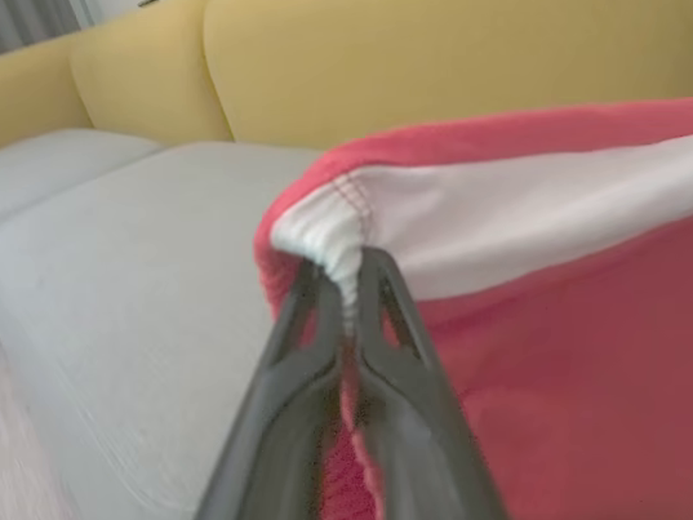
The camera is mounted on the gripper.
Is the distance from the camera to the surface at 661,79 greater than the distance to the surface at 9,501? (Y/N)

N

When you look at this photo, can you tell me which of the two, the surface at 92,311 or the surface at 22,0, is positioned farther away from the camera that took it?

the surface at 22,0

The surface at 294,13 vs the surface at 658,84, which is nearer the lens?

the surface at 658,84

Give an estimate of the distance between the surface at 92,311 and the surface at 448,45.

roughly 54.4 centimeters

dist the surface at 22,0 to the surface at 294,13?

roughly 252.3 centimeters

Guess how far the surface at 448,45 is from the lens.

roughly 80.9 centimeters

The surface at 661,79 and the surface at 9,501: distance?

roughly 109.1 centimeters

